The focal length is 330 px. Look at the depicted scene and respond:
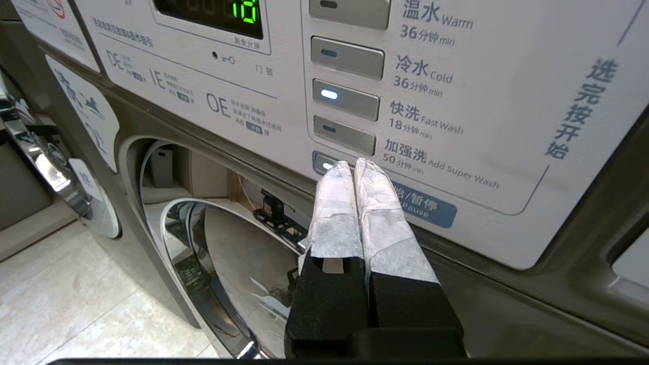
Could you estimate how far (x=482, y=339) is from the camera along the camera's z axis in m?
0.15

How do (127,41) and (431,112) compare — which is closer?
(431,112)

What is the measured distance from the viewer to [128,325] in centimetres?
102.1

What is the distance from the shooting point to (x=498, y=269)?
12.8 centimetres

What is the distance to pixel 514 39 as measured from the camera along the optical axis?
0.08 meters

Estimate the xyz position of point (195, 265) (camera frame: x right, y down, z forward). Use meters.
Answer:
(-0.206, 0.134, 0.513)

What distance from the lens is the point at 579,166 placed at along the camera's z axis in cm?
9.1

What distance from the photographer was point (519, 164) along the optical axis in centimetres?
10.0

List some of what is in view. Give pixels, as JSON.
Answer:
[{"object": "lowest button", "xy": [324, 163]}]

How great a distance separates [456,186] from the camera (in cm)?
11.7

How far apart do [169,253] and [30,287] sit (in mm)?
1071

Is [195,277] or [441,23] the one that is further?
[195,277]

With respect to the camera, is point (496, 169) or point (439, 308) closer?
point (439, 308)

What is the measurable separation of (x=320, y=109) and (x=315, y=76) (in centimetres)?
1.3

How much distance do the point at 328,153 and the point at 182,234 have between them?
0.39 meters

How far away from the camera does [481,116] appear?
9.9cm

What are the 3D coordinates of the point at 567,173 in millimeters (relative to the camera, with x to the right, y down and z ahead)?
(69, -2, 94)

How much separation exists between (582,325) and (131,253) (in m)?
0.95
